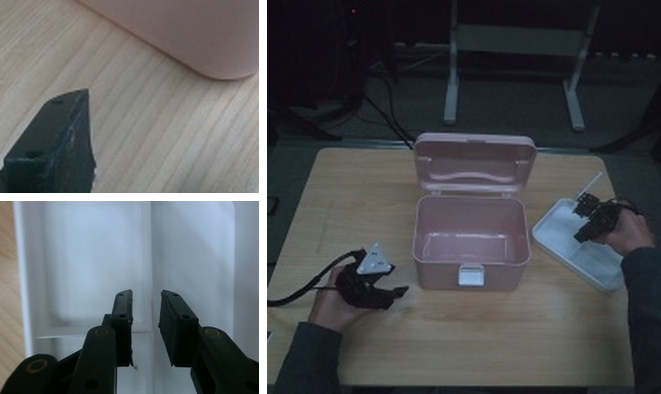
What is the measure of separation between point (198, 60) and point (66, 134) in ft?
0.254

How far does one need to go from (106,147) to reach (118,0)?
5.6 centimetres

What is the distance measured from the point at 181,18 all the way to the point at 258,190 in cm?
6.5

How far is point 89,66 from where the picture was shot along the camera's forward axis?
0.538 feet

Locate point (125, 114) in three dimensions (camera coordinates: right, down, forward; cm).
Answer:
(-0.1, 0.7, 15.3)

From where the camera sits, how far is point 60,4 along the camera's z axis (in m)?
0.180

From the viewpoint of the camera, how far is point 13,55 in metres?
0.170

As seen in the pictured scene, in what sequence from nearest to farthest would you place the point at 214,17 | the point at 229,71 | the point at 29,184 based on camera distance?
the point at 29,184 < the point at 214,17 < the point at 229,71

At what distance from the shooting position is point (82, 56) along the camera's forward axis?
0.546 feet

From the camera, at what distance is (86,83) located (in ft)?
0.526

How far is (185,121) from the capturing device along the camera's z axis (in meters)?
0.149

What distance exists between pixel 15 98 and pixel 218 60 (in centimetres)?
8.1

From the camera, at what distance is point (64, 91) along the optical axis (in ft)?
0.524

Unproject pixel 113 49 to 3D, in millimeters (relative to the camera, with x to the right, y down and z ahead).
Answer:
(-7, -20, 167)

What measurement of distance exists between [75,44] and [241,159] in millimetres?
84

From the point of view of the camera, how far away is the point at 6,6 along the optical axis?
0.600 ft

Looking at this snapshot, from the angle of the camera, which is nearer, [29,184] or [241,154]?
[29,184]

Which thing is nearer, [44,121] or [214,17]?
[44,121]

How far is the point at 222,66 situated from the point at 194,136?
0.092 ft

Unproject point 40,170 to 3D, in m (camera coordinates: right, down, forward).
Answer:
(-0.016, 0.014, 0.073)

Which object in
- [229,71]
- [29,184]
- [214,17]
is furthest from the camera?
[229,71]

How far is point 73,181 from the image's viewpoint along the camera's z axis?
88 millimetres
